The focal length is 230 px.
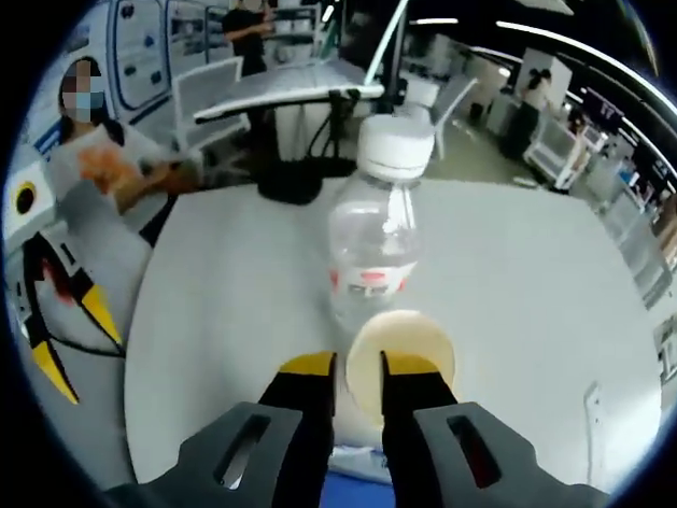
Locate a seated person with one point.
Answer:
(104, 168)

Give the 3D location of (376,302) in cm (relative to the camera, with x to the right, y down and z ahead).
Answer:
(2.6, 3.4, 15.4)

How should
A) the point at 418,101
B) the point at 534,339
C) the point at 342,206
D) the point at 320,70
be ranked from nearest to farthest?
1. the point at 342,206
2. the point at 534,339
3. the point at 320,70
4. the point at 418,101

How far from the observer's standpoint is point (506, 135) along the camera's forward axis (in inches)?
89.92

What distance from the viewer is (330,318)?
0.697ft

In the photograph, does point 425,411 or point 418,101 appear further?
point 418,101

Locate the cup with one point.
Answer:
(409, 347)

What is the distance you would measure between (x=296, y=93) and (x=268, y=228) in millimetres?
181

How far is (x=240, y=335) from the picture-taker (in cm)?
19.6

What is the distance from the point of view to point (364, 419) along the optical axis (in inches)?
6.07

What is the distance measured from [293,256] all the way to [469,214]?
0.895 feet

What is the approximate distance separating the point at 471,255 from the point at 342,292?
0.691ft

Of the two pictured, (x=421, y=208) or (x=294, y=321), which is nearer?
(x=294, y=321)

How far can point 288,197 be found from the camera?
30.2cm

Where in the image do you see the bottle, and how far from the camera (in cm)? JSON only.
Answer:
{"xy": [378, 250], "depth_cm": 11.5}

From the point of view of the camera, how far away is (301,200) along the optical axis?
30.0 cm

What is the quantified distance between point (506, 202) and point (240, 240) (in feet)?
1.509

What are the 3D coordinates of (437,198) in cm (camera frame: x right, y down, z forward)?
(15.7, -8.9, 33.4)

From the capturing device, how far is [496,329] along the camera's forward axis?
0.201 m

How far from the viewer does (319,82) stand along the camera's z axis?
0.815 ft
